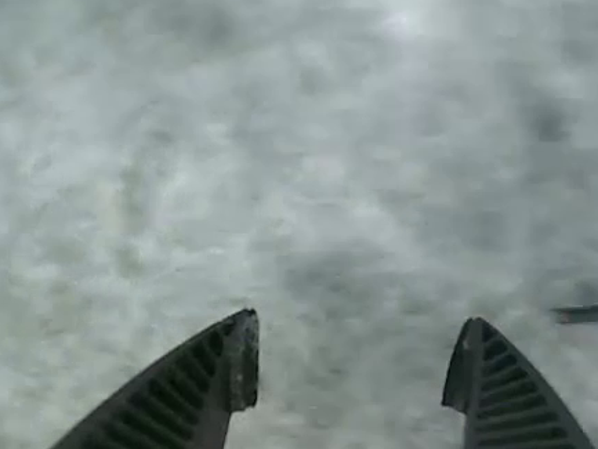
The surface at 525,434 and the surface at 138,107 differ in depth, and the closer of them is the surface at 525,434.
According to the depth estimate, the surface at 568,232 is 6 inches from the camera.
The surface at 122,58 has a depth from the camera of 5 inches.
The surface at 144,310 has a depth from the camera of 6 inches.
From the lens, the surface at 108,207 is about 5 inches away.
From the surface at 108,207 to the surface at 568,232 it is 4 inches.
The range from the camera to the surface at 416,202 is 6 inches.
